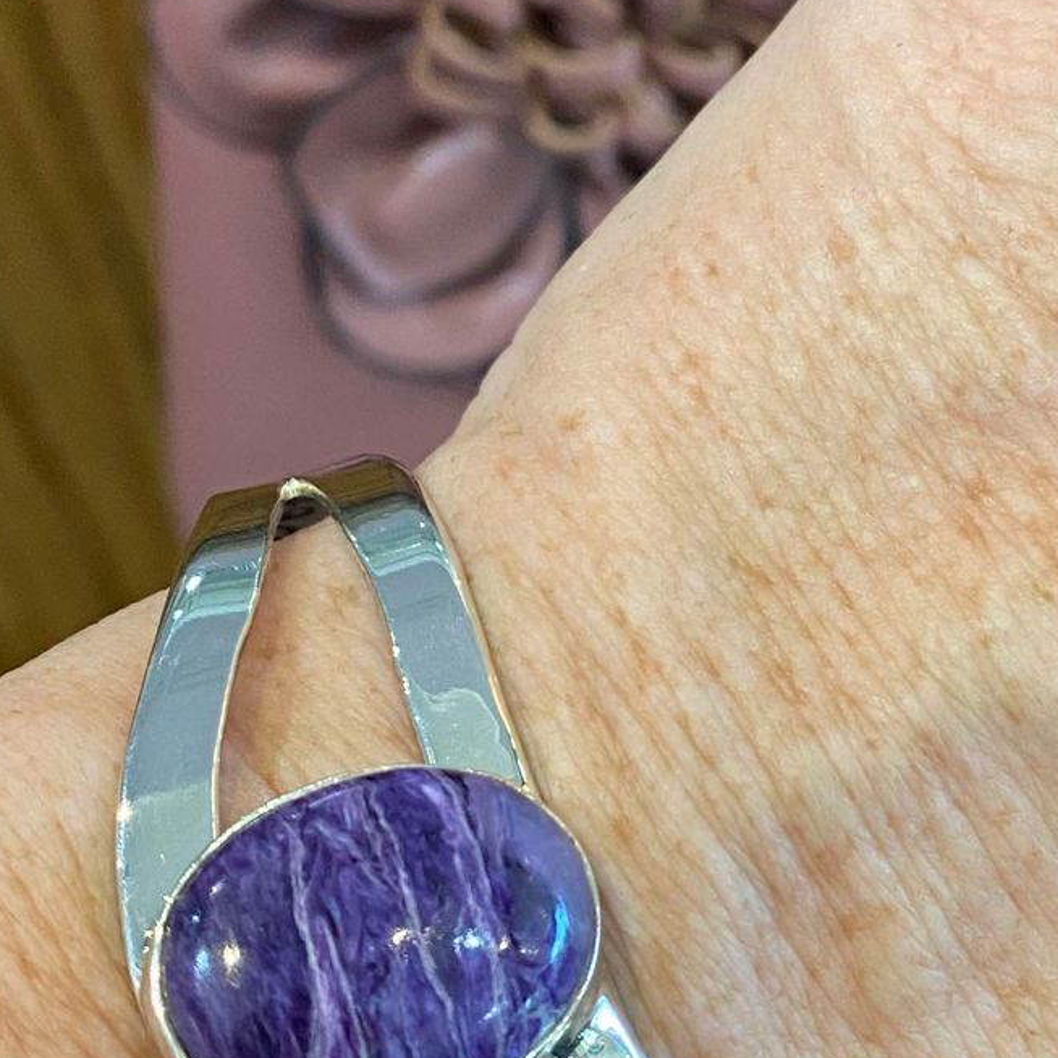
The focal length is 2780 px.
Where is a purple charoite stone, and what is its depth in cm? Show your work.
Location: (377, 947)
Edges: (165, 1019), (586, 871)
Size in pixels = √((586 - 165)² + (1019 - 871)²) = 446 px
True size ≈ 2.3 cm
Distance = focal length × true size / size in pixels = 2780 × 2.3 / 446 = 14.3 cm
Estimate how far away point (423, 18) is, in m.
0.21
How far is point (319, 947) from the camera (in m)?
0.14
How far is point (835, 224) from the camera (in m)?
0.16
